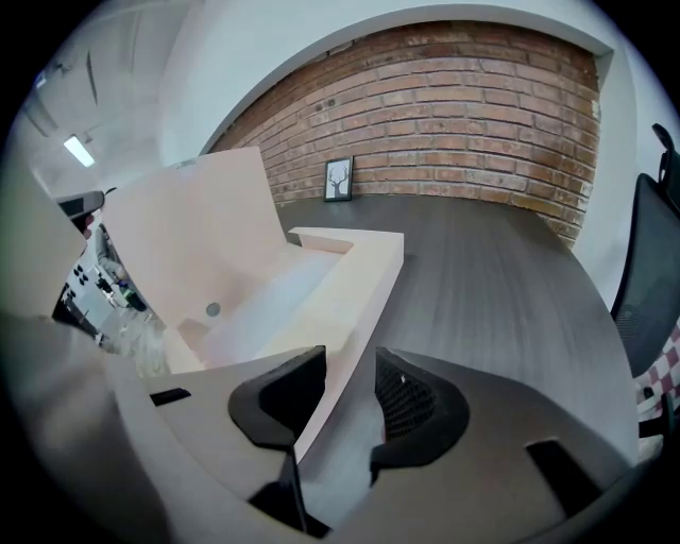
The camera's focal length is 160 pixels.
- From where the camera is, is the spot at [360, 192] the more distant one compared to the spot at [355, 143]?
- yes
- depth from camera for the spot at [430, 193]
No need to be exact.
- 56 cm
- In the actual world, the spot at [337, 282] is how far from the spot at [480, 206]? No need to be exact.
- 58 cm
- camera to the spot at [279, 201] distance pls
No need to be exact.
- 102 cm
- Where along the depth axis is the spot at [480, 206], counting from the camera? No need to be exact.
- 43 cm
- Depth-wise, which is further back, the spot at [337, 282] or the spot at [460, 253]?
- the spot at [460, 253]
